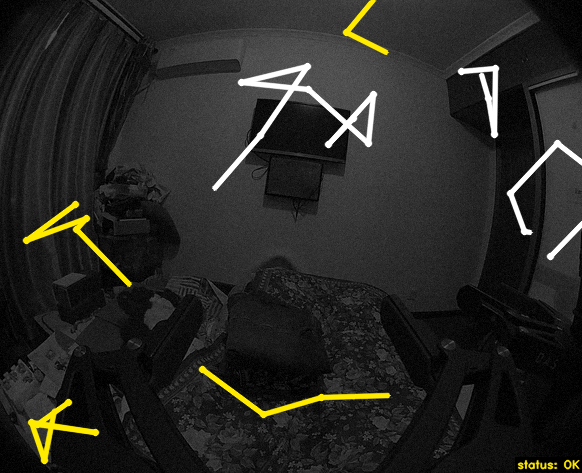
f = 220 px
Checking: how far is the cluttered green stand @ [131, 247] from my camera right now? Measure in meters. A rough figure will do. About 1.2 m
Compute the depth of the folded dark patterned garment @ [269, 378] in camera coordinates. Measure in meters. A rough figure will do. About 0.4 m
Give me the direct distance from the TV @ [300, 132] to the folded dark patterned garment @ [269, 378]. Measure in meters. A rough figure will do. About 1.5 m
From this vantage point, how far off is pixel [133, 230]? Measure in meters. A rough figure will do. About 1.2 m
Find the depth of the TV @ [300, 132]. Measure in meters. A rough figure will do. About 1.5 m
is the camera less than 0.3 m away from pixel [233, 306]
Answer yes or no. No
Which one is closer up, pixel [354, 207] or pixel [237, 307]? Pixel [237, 307]
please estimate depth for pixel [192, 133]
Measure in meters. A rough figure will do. About 1.5 m
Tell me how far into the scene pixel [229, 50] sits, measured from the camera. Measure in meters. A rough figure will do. About 1.2 m
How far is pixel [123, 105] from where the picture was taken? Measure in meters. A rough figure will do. About 1.2 m
